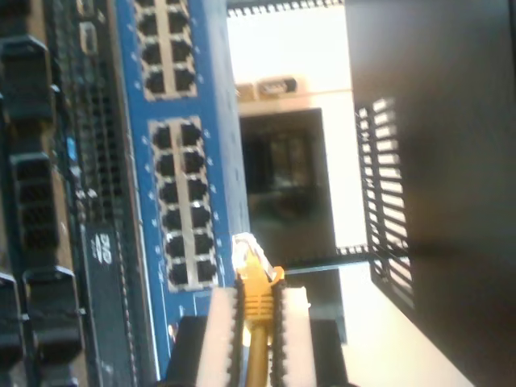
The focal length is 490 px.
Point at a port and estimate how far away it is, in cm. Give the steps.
Pixel: (206, 270)
Edge pixels: (206, 260), (206, 280)
Apparent size = 280 - 260 = 20 px
Actual size: about 1.0 cm
Depth = focal length * actual size / apparent size = 490 * 1.0 / 20 = 24.5 cm
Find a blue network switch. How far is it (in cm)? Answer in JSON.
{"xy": [178, 76], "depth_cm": 24.6}
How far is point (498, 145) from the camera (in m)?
0.29
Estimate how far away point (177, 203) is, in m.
0.25
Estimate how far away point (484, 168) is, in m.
0.31
